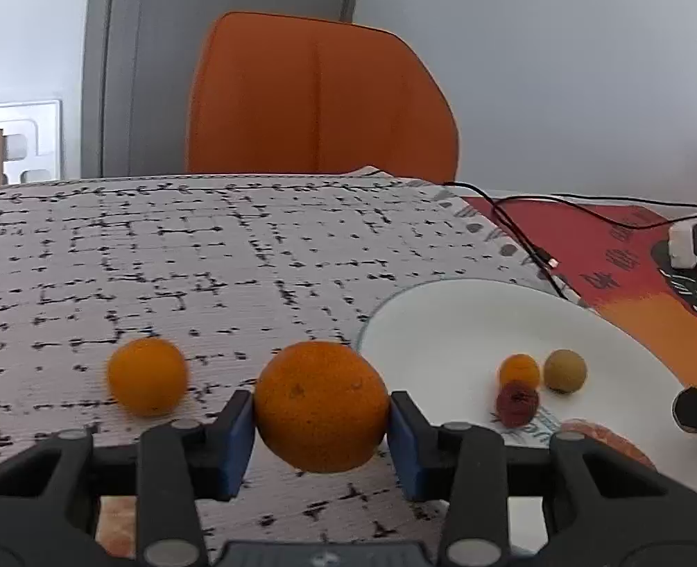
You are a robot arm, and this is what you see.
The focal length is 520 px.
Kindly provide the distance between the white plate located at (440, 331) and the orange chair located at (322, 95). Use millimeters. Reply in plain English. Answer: Straight-line distance, the white plate located at (440, 331) to the orange chair located at (322, 95): 596 millimeters.
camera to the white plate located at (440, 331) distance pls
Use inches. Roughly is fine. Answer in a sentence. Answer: The estimated depth of the white plate located at (440, 331) from the camera is 11 inches.
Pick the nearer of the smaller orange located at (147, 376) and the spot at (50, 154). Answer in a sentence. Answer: Looking at the smaller orange located at (147, 376) and the spot at (50, 154), what sits nearer the lens is the smaller orange located at (147, 376).
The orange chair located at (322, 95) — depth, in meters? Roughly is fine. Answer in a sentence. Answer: The orange chair located at (322, 95) appears at a camera distance of 0.78 meters.
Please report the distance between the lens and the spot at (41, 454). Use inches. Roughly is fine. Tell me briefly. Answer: The spot at (41, 454) sits 3 inches from the camera.
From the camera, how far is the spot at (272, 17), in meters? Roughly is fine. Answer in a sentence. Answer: From where the picture was taken, the spot at (272, 17) is about 0.71 meters away.
